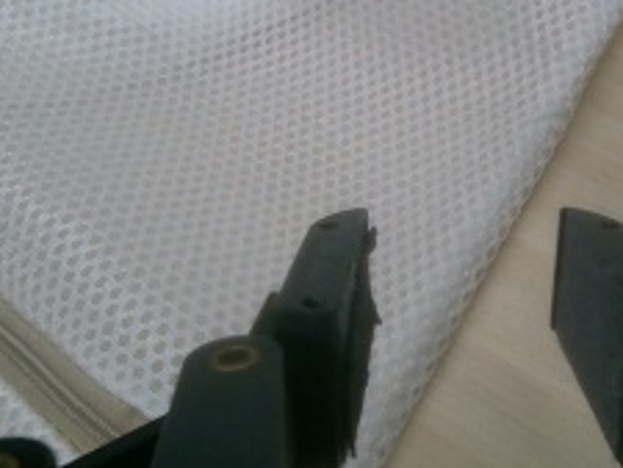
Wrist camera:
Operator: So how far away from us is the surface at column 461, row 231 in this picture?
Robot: Roughly 15.9cm
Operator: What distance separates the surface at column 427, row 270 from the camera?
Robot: Roughly 15.7cm
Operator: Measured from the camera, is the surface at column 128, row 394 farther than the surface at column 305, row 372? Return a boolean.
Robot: True
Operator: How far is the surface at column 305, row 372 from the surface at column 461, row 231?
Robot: Roughly 9.4cm
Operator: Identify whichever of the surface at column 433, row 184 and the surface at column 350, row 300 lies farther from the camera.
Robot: The surface at column 433, row 184
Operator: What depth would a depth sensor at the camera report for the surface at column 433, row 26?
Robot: Roughly 19.2cm
